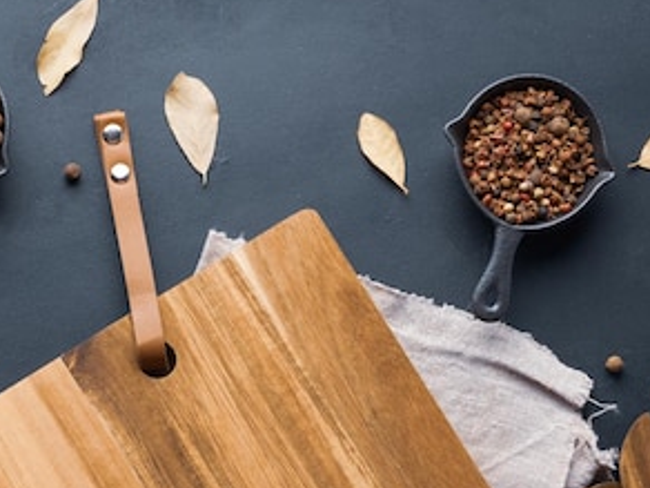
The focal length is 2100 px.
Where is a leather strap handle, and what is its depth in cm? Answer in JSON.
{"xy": [132, 241], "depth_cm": 98.4}
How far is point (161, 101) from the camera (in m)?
1.027
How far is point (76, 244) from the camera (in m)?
1.025
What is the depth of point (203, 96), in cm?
102.7
